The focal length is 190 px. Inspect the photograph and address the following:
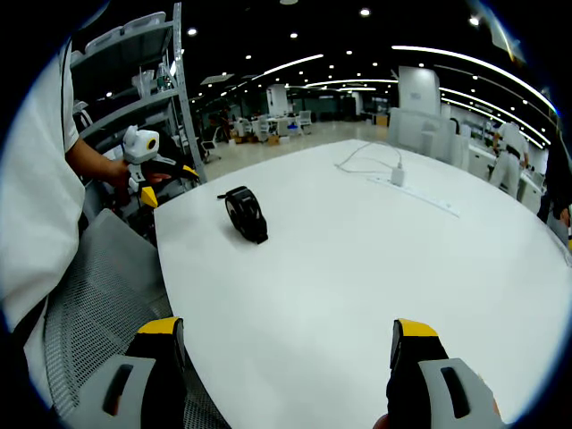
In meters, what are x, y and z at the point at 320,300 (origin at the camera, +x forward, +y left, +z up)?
(0.228, -0.041, -0.094)

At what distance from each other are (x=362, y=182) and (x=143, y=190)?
52.9 centimetres

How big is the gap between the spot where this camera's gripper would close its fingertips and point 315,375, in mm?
99

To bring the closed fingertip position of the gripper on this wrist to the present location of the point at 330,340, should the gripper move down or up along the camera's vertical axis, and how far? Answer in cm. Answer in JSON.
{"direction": "down", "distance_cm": 6.5}

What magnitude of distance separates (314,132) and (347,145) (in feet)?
13.25

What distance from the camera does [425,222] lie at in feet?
1.09

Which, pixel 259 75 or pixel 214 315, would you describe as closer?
pixel 214 315

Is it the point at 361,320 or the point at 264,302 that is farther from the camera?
the point at 264,302

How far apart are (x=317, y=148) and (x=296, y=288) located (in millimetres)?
749

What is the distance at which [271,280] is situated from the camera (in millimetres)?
263

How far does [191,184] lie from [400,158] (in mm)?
1102

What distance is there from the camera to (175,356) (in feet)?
0.20

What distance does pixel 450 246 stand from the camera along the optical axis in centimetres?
26.6

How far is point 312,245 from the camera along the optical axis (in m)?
0.31

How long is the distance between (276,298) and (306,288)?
0.04 m

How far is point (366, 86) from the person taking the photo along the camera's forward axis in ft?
13.95

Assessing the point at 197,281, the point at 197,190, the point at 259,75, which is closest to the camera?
the point at 197,281

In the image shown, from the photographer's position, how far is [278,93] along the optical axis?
181.86 inches

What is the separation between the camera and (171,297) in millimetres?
242

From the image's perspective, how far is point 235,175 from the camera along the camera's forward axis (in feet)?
2.12

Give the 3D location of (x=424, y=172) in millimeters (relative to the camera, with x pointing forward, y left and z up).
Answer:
(563, -516, 210)

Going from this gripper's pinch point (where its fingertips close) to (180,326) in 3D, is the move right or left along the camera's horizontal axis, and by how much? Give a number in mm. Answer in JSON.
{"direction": "left", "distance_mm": 70}

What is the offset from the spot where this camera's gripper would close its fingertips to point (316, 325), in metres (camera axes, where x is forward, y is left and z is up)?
(0.075, -0.030, -0.055)

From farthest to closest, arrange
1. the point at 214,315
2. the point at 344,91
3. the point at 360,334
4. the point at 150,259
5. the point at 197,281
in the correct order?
the point at 344,91 → the point at 150,259 → the point at 197,281 → the point at 214,315 → the point at 360,334

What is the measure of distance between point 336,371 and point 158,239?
43.6 cm

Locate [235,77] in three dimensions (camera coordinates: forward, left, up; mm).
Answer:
(3909, 1467, 4182)

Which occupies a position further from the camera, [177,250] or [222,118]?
[222,118]
